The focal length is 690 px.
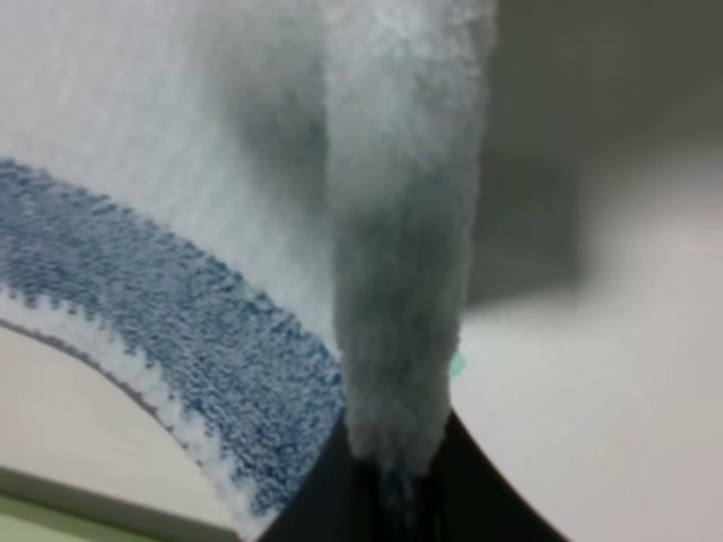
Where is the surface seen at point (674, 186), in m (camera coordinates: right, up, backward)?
(0.069, 0.017, -0.152)

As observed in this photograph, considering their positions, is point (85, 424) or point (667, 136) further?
point (85, 424)

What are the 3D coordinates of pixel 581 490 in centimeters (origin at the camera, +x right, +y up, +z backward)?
(6.4, -6.5, -20.0)

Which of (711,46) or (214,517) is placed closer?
(711,46)

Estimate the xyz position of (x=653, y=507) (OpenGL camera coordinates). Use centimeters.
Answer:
(8.2, -6.8, -19.4)

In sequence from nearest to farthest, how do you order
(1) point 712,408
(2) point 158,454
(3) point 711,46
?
(3) point 711,46 < (1) point 712,408 < (2) point 158,454

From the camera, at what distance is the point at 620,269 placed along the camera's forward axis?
16.5cm

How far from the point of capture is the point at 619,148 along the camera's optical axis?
153 millimetres

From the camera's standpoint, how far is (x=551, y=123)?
0.508 ft

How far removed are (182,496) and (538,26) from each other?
0.211 metres

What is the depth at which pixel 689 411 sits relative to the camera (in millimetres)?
177

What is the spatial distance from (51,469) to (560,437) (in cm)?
21.0

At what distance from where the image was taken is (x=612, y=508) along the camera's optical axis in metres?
0.199

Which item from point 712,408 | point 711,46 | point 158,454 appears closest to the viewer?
point 711,46

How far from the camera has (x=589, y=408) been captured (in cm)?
18.6

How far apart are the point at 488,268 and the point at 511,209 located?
0.018 metres

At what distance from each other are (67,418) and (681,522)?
0.216 metres

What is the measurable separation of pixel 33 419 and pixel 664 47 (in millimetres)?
257

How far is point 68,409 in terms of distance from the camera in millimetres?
265

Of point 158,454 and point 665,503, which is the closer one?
point 665,503

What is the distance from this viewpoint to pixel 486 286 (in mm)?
180

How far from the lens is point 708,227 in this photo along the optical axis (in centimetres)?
15.4

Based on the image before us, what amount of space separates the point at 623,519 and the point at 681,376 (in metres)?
0.053
